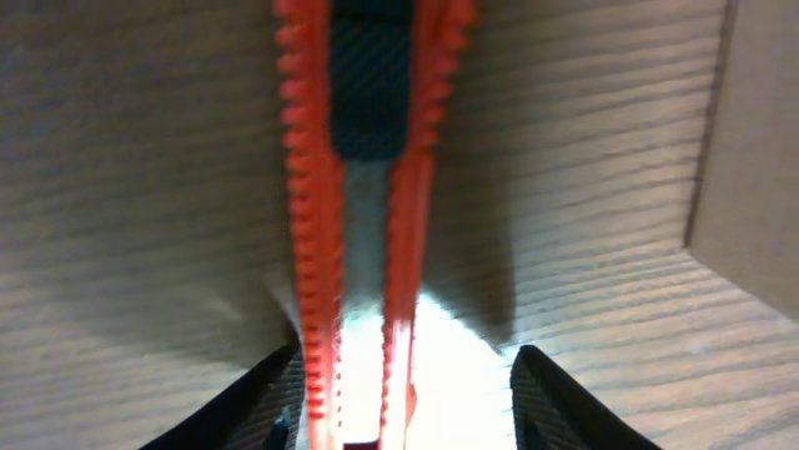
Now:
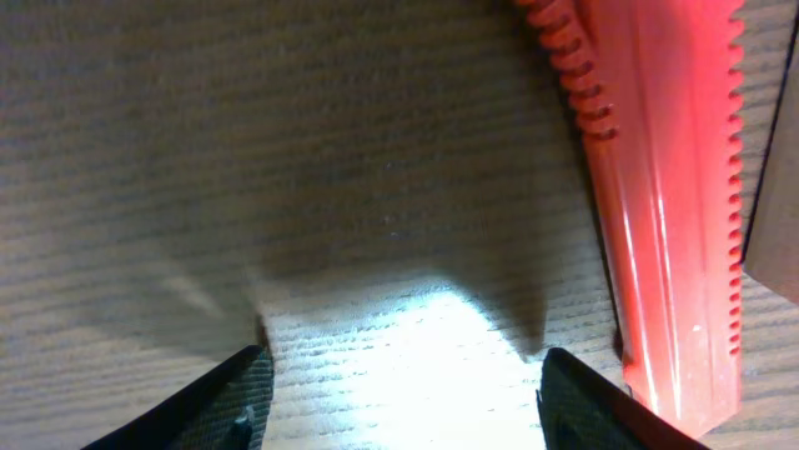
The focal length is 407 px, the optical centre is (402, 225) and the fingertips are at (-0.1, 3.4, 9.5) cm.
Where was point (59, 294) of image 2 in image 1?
out of view
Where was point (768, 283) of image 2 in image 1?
[710, 264]
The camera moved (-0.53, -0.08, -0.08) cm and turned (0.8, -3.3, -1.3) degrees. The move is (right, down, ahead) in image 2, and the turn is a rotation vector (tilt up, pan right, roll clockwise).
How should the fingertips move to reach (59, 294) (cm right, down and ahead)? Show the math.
Match in image 1: out of view, so can't triangulate
Depth by eye ≈ 8.8 cm
Right of the camera = (x − centre x) × depth ÷ focal length = (59 − 402) × 8.8 ÷ 407 = -7.4 cm
Down from the camera = (y − centre y) × depth ÷ focal length = (294 − 225) × 8.8 ÷ 407 = 1.5 cm
Offset = (right, down, depth) − fingertips = (-7.4, 1.5, 8.8) − (-0.1, 3.4, 9.5) = (-7.3, -1.9, -0.7) cm
Between the fingers? no
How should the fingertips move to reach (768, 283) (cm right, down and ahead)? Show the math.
Match in image 1: (710, 264)
Lens distortion: small
Corrected for the turn = (710, 264) rotated by (-0.8, 3.3, 1.3) degrees = (748, 279)
Parallax in x = 748 − 768 = -20 px
Pixels from centre = 748 − 402 = 346 px
Depth = (focal length × move right − pixels from centre × move ahead) ÷ parallax = (407 × (-0.53) − 346 × (-0.08)) ÷ (-20) = (-215.71 − (-27.68)) ÷ (-20) = -188.03 ÷ (-20) = 9.4 cm
Right of the camera ≈ 8.6 cm
Down from the camera ≈ 1.3 cm
Offset = (right, down, depth) − fingertips = (8.6, 1.3, 9.4) − (-0.1, 3.4, 9.5) = (8.7, -2.1, -0.1) cm
Between the fingers? no
